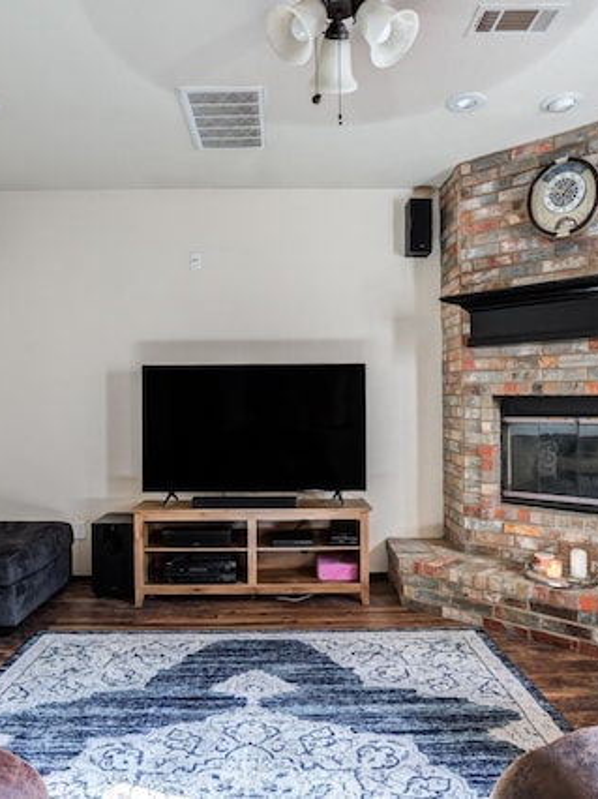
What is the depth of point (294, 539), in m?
3.386
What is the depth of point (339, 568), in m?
3.344
